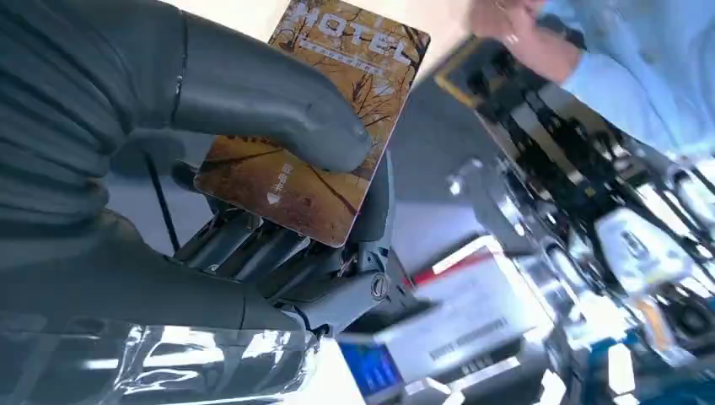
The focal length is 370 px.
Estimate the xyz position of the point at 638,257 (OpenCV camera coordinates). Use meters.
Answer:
(1.239, 0.233, 1.589)

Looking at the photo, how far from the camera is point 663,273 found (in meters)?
1.546

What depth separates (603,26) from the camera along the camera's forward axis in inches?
26.82

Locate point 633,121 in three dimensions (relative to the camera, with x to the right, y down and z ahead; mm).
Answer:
(517, -155, 675)

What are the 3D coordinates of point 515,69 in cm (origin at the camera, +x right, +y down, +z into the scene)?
(82.0, -70.2, 188.0)

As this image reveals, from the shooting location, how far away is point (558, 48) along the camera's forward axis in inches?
23.87

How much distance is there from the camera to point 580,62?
63.1 centimetres

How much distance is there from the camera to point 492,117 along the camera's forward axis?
2007 mm

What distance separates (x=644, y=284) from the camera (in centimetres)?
157.4

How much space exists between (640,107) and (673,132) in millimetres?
73

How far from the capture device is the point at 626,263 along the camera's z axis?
1607 mm

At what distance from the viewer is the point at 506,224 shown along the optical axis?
10.527ft

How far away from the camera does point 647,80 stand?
0.657 m

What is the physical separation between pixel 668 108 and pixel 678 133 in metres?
0.050
